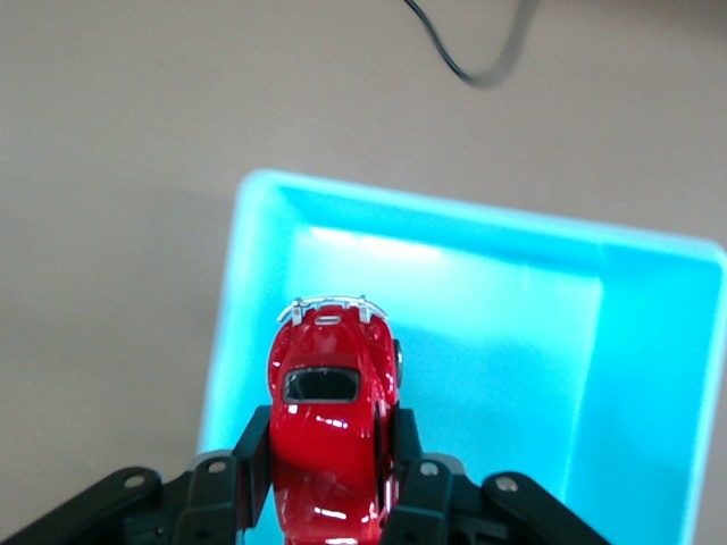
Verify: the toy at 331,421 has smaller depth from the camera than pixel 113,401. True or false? true
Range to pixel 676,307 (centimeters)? 23.9 centimeters
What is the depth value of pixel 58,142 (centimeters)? 30.9 centimeters
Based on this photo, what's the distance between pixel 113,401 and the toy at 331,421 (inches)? 10.0 inches
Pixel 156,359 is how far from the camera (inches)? 12.1 inches
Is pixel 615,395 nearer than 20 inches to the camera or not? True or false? true
